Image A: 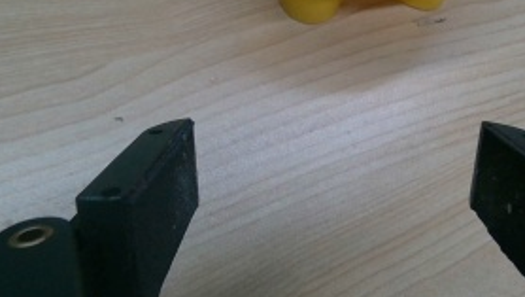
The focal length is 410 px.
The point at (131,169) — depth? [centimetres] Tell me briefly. The point at (131,169) is at a depth of 8 cm.
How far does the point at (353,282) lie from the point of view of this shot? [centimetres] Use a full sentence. From where the picture was taken, the point at (353,282) is about 14 cm away.
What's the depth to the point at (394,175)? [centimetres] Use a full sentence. In this image, the depth of the point at (394,175) is roughly 15 cm.
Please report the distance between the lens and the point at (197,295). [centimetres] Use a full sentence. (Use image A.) The point at (197,295) has a depth from the camera of 13 cm.
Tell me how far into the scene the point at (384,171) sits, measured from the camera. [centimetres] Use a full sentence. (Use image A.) The camera sees the point at (384,171) at a depth of 15 cm.
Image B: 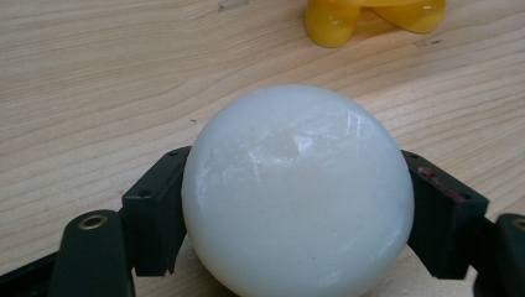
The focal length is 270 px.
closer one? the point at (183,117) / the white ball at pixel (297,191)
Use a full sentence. Of the point at (183,117) and the white ball at pixel (297,191), the one in front from the camera's view is the white ball at pixel (297,191).
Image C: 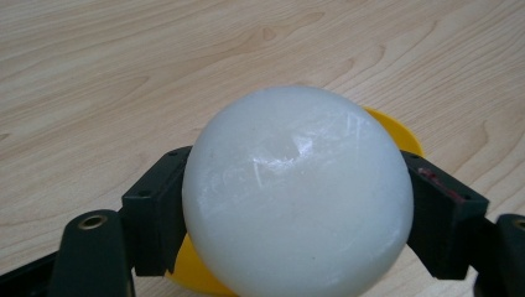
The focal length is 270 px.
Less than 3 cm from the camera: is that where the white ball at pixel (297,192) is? No
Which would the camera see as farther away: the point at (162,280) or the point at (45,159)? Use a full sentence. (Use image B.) From the camera's viewpoint, the farther of the point at (162,280) and the point at (45,159) is the point at (45,159).
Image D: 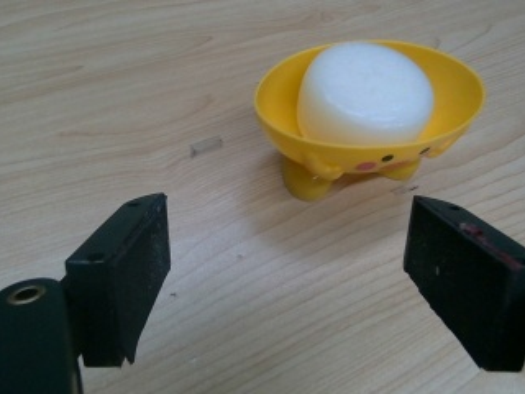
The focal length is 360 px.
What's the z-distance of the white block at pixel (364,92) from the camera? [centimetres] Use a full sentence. The camera is separated from the white block at pixel (364,92) by 17 cm.
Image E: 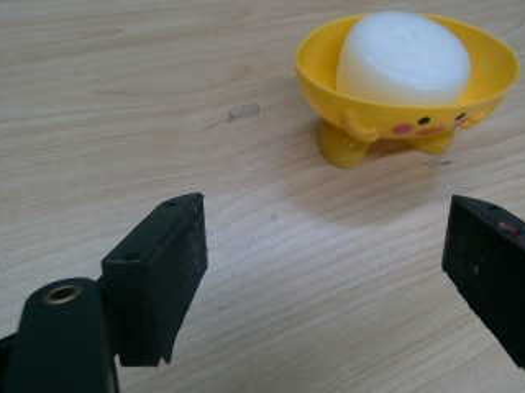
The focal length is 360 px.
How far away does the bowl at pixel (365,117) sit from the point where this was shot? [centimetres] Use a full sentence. Judging by eye, the bowl at pixel (365,117) is 16 cm from the camera.
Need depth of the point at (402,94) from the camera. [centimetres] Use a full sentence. From the lens, the point at (402,94) is about 16 cm away.
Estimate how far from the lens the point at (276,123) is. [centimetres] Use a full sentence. Measured from the camera, the point at (276,123) is 22 cm away.
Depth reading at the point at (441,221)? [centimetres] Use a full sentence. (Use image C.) The point at (441,221) lies at roughly 7 cm from the camera.
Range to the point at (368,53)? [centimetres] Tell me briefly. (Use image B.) The point at (368,53) is at a depth of 16 cm.
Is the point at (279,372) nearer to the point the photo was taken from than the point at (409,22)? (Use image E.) Yes
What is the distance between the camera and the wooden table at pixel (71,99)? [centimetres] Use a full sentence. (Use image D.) The wooden table at pixel (71,99) is at a depth of 23 cm.
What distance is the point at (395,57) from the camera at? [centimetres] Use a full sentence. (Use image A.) The estimated depth of the point at (395,57) from the camera is 18 cm.
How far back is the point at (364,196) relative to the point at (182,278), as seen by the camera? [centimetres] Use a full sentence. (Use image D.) Taking the point at (182,278) as the reference, the point at (364,196) is farther away by 4 cm.
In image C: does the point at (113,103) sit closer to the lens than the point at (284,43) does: Yes
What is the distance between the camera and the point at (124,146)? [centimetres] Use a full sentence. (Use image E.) The camera is separated from the point at (124,146) by 20 cm.
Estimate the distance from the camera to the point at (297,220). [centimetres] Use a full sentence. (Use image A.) In camera coordinates, the point at (297,220) has a depth of 14 cm.
